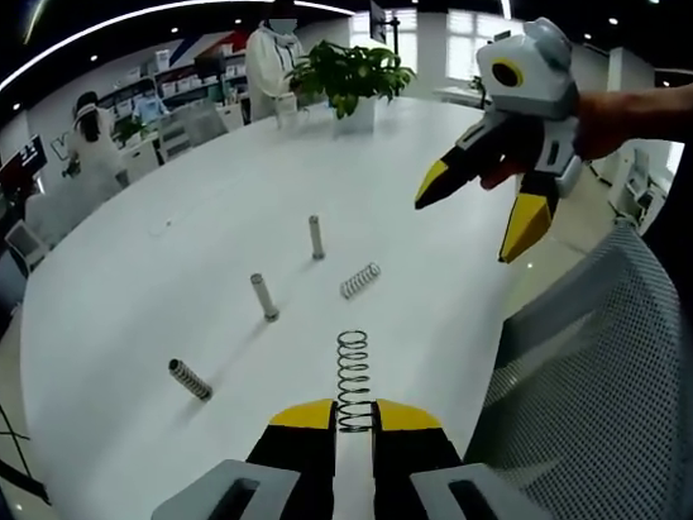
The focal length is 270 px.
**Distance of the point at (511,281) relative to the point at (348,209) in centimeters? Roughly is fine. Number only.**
27

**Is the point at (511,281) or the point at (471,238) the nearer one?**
point at (511,281)

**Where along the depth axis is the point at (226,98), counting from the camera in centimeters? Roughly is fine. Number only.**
329

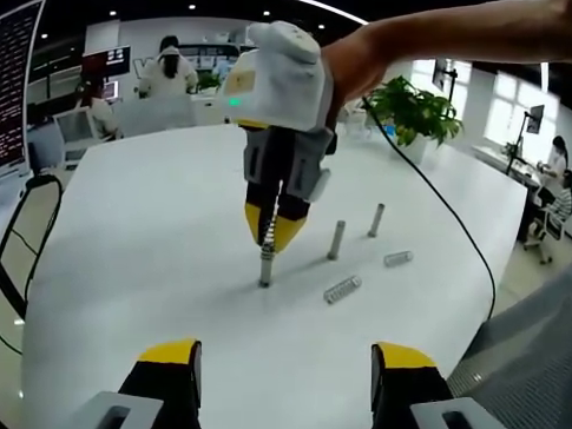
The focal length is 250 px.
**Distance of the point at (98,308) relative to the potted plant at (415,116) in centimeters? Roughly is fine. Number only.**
101

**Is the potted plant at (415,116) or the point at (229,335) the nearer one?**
point at (229,335)

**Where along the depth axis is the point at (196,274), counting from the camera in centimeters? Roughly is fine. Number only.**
29

